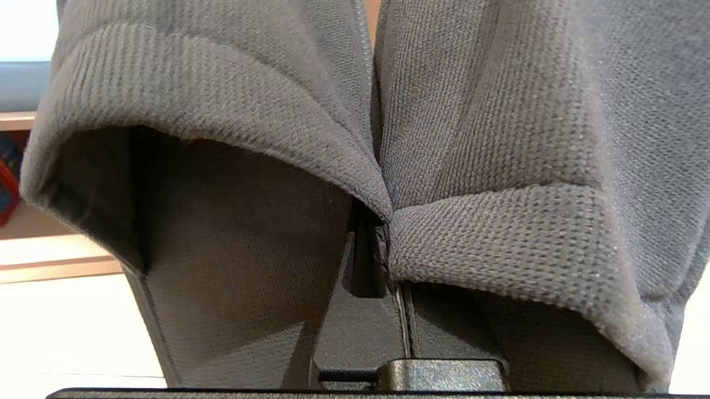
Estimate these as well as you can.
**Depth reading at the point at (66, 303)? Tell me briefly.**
80 centimetres.

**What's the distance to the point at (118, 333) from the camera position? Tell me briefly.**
Roughly 76 centimetres from the viewpoint.

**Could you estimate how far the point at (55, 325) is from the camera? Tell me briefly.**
76 centimetres, roughly.

